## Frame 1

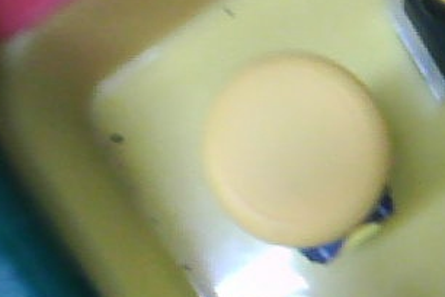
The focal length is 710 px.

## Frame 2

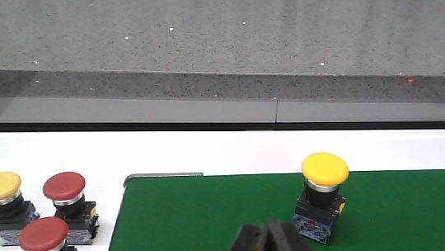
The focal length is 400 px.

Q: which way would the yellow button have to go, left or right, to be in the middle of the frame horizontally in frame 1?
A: left
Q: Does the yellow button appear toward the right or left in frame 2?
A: right
